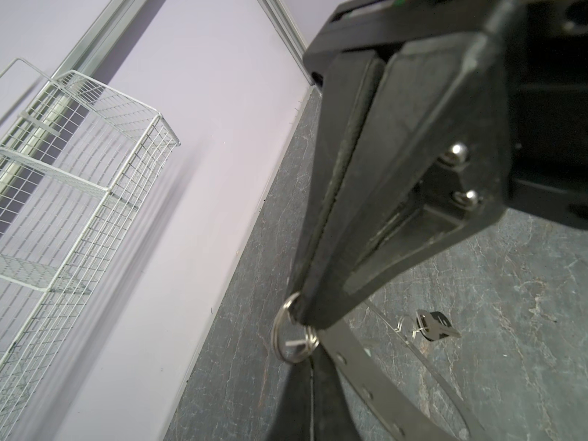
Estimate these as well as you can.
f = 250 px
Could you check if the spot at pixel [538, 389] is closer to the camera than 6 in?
no

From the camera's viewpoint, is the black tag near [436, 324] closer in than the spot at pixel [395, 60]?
no

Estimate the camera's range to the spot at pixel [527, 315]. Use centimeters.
26.2 cm

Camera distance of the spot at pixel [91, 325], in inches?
17.5 in

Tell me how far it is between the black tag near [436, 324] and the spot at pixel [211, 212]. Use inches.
18.6 in

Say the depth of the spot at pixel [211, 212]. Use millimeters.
572 mm

